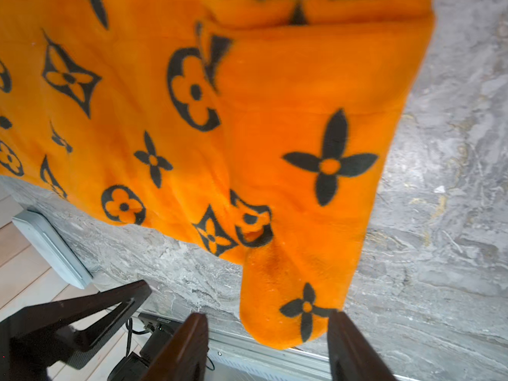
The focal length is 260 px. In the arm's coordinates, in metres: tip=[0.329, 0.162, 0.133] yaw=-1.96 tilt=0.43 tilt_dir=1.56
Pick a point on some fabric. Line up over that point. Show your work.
Fabric: pixel (163, 59)
Where the gripper would land: (325, 201)
Offset right in the image: about -0.120 m
Offset up in the image: about 0.059 m
Image right, in the arm's axes = (cos(yaw), sin(yaw)) = (cos(-1.96), sin(-1.96)) = (-0.379, -0.925)
Image up, in the arm's axes = (-sin(yaw), cos(yaw)) = (0.925, -0.379)
Move = offset right * image right + offset up * image up = -0.120 * (-0.379, -0.925) + 0.059 * (0.925, -0.379) = (0.100, 0.089) m
New position = tip + move = (0.329, 0.162) + (0.100, 0.089) = (0.429, 0.251) m
Distance to move = sqrt(0.100^2 + 0.089^2) = 0.134 m
Lined up before the move (within 0.02 m)? 0.134 >= 0.02, so no
